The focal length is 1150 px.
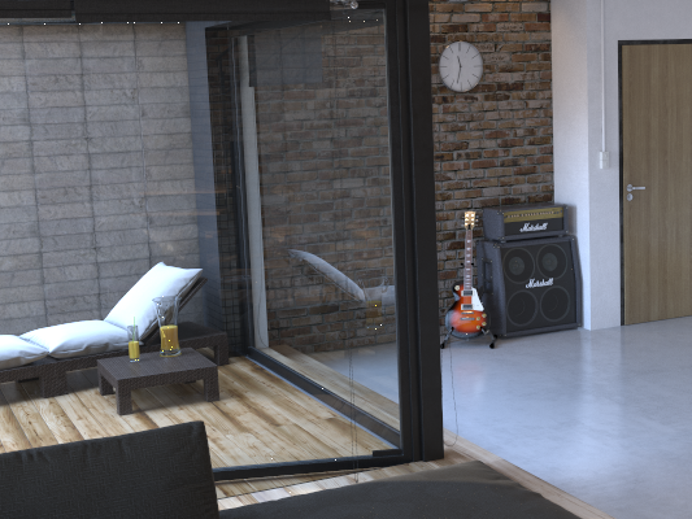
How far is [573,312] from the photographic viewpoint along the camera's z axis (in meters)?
8.55

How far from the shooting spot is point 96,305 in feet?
16.0

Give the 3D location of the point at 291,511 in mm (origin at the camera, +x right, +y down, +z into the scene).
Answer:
(-165, 769, 3515)

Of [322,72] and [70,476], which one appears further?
[322,72]

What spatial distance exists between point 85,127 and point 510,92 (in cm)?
448

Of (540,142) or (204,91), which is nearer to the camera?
(204,91)

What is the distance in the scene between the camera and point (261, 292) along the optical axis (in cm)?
493

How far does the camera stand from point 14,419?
490 centimetres

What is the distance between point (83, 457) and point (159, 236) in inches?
68.6

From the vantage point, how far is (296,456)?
5048 mm

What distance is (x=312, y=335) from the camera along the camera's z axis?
498 cm

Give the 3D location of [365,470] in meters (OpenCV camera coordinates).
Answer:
(0.09, 0.94, 5.10)

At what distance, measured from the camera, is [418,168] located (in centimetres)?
488

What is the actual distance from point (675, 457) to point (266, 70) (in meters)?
2.72

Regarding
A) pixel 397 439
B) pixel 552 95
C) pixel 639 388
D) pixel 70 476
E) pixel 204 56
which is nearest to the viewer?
pixel 70 476

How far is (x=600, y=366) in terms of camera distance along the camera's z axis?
7414mm

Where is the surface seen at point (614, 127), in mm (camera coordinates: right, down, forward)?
(1978, -970, 8387)

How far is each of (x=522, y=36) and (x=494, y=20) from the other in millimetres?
272

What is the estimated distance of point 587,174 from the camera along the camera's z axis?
836 cm

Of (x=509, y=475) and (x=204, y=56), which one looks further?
(x=509, y=475)

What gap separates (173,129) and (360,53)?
2.75 feet

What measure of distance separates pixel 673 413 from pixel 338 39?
295 cm

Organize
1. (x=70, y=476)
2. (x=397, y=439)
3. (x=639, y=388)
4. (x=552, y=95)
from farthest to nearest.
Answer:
(x=552, y=95) → (x=639, y=388) → (x=397, y=439) → (x=70, y=476)
